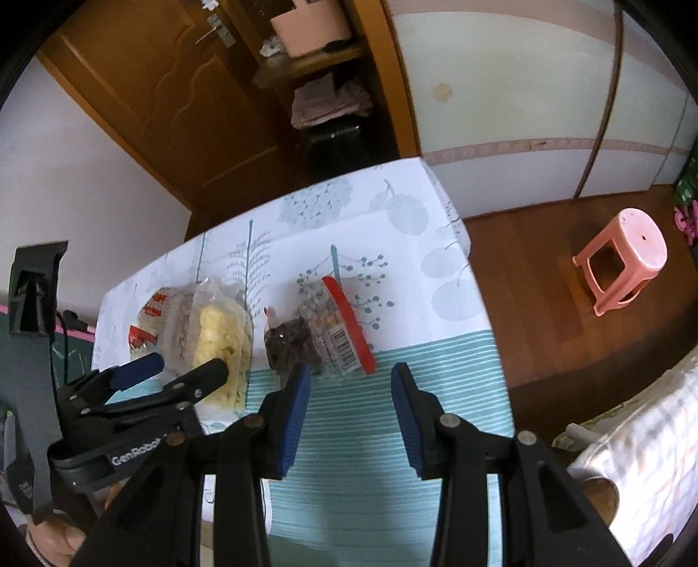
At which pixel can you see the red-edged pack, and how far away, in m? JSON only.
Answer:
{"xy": [332, 336], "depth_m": 0.209}

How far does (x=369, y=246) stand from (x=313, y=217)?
0.076 m

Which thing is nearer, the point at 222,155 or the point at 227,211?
the point at 222,155

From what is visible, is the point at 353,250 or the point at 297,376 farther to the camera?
the point at 353,250

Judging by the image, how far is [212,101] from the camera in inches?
33.22

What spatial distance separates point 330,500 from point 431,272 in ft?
0.656

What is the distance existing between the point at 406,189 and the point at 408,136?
0.452m

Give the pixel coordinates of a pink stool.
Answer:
(620,257)

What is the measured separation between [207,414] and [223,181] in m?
1.476

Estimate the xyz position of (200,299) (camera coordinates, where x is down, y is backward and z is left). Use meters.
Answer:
(-0.001, -0.196, 0.124)

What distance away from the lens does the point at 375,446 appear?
17.2 centimetres

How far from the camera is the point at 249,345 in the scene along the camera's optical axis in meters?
0.228

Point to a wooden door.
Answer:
(166, 100)

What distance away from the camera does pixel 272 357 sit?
20.5 centimetres

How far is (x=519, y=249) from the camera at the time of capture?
2.752 feet

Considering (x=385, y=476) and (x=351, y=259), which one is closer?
(x=385, y=476)

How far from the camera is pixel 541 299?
755 millimetres

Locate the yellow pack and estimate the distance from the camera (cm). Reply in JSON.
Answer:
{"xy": [223, 345], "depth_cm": 18.6}

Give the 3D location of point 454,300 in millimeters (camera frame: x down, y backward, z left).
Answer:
(0, -194, -81)

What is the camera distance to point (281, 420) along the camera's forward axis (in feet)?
0.260

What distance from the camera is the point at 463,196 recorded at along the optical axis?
0.822 m

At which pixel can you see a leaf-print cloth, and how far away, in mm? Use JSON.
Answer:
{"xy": [393, 227], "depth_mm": 235}
